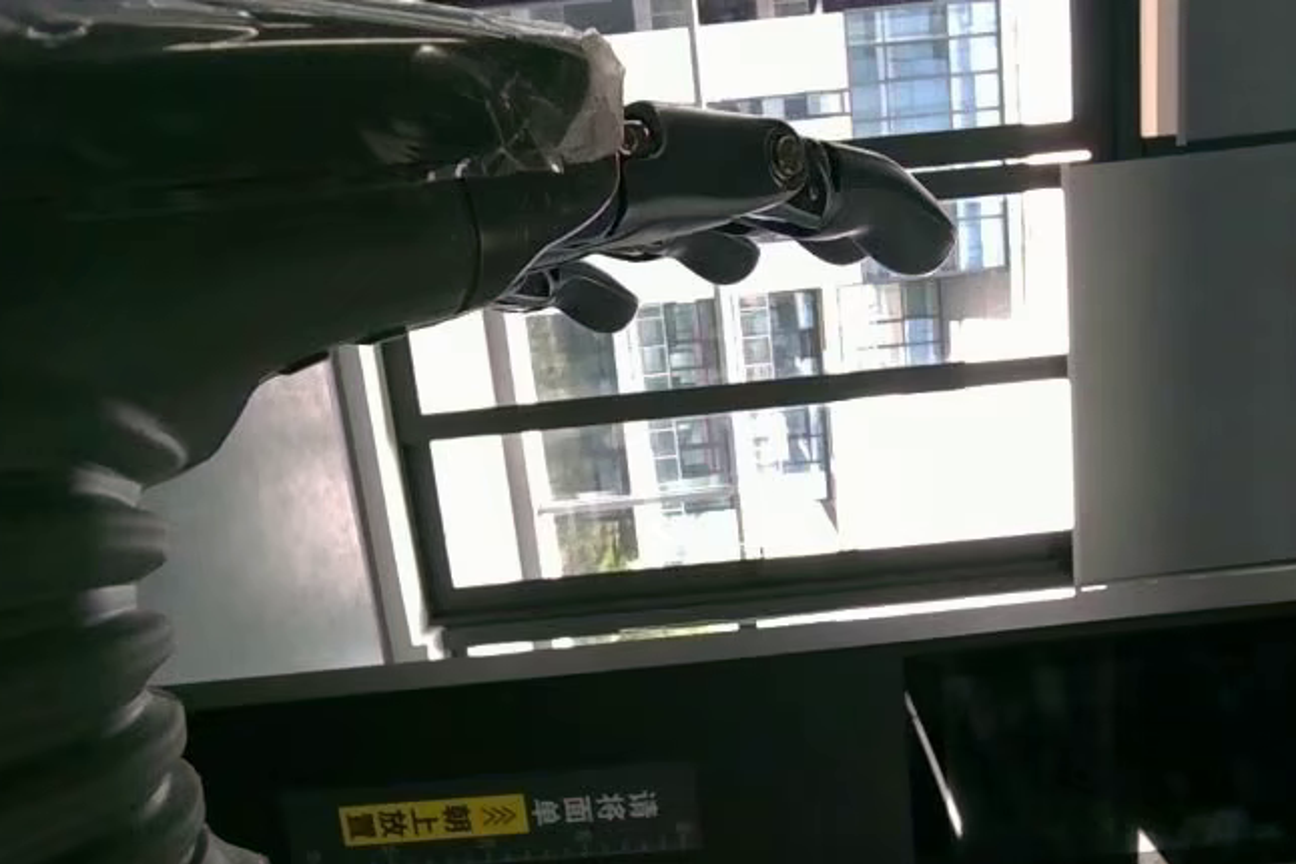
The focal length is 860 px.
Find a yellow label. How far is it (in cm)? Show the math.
Position in the image: (396, 822)
Edges: (340, 827), (526, 813)
Span in the image = √((526 - 340)² + (827 - 813)²) = 187 px
Physical span ≈ 9.1 cm
Distance = focal length · physical span / span in the image = 860 · 9.1 / 187 = 41.9 cm
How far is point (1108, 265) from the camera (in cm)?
209.2
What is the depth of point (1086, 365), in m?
2.158
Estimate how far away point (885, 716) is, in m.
0.404
